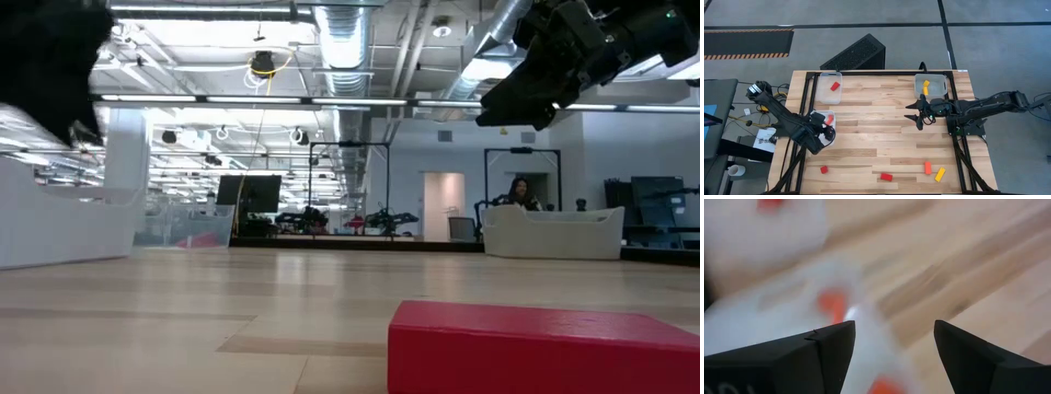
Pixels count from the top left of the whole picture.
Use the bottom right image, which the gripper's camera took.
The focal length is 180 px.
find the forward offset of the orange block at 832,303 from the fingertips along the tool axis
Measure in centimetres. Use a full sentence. The forward offset of the orange block at 832,303 from the gripper's fingertips along the tool axis is 13.4 cm.
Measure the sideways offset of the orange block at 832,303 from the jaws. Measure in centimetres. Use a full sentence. The left-right offset of the orange block at 832,303 with respect to the end effector is 7.6 cm left.
